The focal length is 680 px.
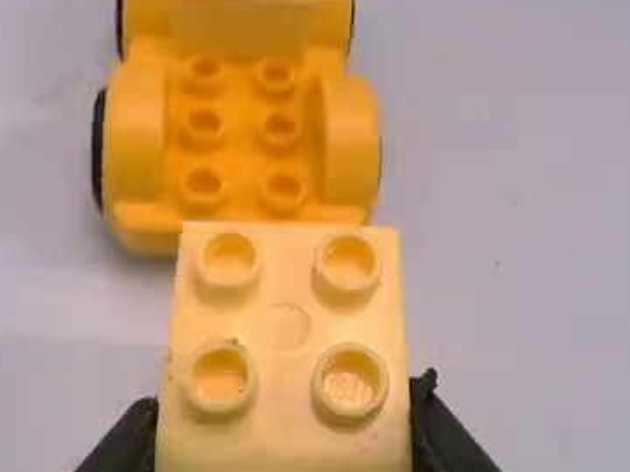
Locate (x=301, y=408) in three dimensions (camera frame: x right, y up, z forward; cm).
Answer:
(-0.2, -2.1, 8.7)

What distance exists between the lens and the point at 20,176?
0.502 feet

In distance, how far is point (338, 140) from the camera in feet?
0.449

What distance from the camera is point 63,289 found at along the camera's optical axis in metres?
0.141

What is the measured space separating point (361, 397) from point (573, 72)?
15.8 centimetres

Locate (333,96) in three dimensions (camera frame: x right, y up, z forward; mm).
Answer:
(4, 29, 141)

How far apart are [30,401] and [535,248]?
0.391 ft

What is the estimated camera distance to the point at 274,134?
0.145 metres

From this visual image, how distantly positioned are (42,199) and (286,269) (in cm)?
8.1

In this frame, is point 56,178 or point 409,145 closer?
point 56,178

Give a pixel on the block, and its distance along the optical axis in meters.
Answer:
(284, 458), 0.084 meters

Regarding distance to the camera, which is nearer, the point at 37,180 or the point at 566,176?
the point at 37,180

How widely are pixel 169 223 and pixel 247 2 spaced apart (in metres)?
0.051

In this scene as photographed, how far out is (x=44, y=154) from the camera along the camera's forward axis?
158 millimetres

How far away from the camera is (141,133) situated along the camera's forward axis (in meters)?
0.131

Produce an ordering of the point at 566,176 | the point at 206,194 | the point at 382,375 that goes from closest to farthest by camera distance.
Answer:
the point at 382,375
the point at 206,194
the point at 566,176

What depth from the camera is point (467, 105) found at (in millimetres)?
193

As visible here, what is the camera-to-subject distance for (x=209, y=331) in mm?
91
